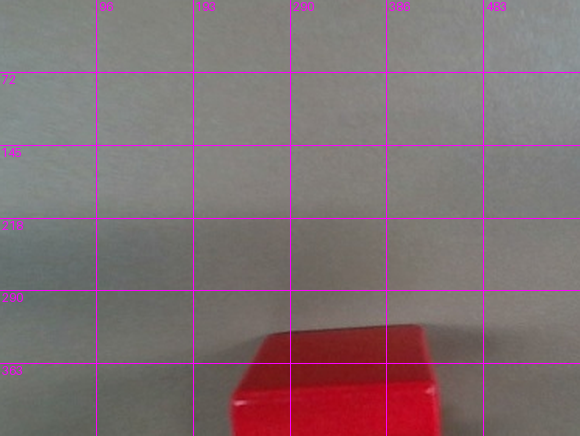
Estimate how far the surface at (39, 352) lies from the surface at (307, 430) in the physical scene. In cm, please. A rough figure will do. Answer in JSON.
{"value_cm": 10}

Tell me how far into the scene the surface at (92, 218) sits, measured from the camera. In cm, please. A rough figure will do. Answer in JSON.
{"value_cm": 19}

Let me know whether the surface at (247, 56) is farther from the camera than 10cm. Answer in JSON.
{"value": true}

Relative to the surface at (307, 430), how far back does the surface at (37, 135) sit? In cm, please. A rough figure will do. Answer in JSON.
{"value_cm": 5}

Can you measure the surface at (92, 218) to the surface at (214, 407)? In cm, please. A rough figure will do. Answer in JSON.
{"value_cm": 7}

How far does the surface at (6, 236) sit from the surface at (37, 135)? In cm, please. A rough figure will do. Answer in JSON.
{"value_cm": 3}

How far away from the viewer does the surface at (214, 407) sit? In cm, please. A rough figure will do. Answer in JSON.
{"value_cm": 19}

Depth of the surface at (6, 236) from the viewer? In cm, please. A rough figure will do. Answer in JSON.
{"value_cm": 19}

